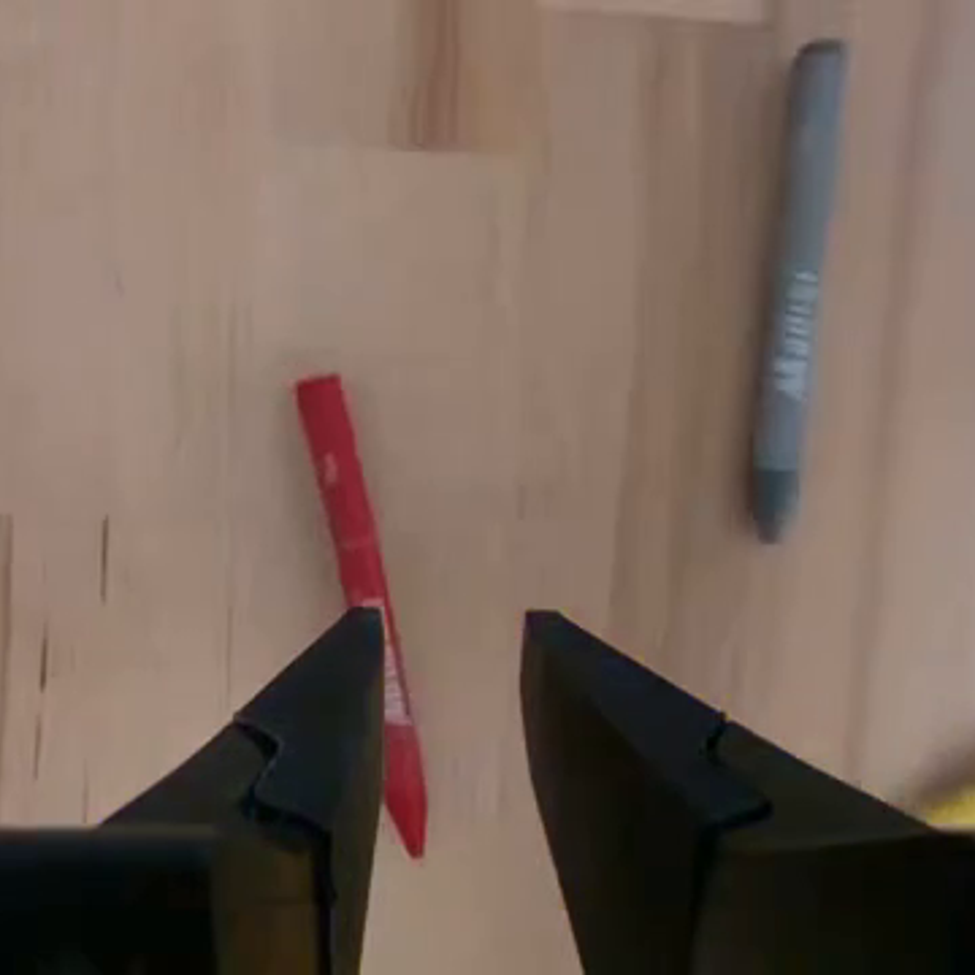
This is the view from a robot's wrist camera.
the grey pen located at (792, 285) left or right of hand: right
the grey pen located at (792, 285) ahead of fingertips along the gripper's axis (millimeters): 65
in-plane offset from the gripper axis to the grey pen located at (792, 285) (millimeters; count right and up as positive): (63, 35)
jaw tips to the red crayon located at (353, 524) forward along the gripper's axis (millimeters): 45
